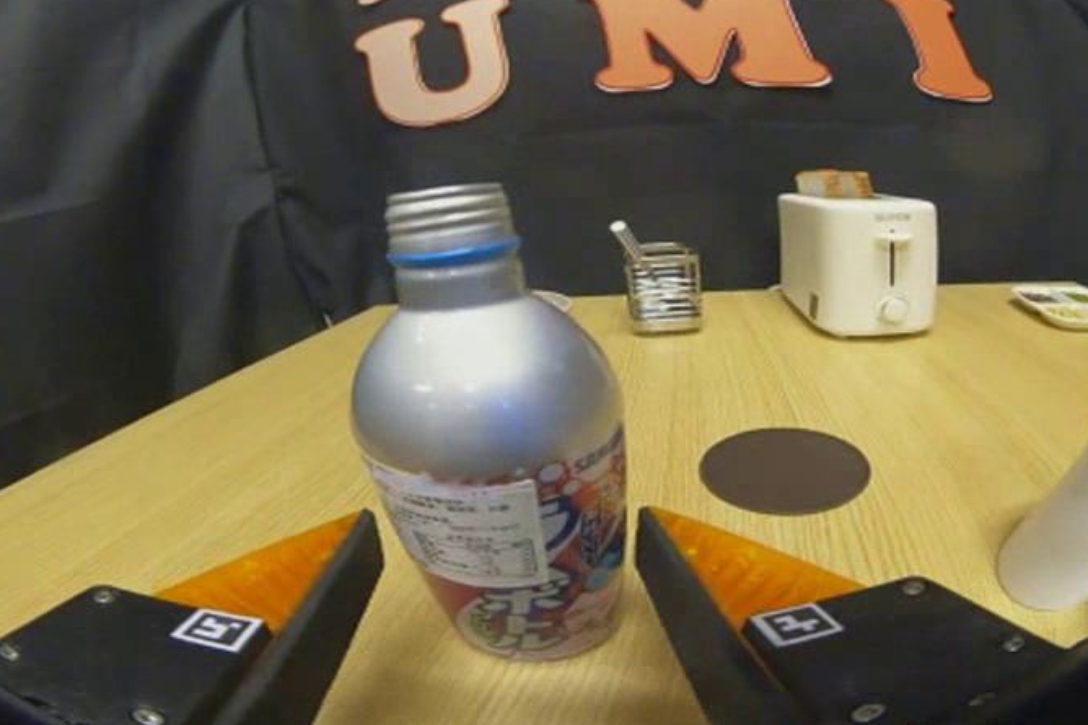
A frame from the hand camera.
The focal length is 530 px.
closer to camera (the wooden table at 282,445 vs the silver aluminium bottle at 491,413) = The silver aluminium bottle
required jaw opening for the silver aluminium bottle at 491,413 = 6 centimetres
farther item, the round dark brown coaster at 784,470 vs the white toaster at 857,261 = The white toaster
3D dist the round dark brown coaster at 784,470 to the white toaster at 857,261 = 27 centimetres
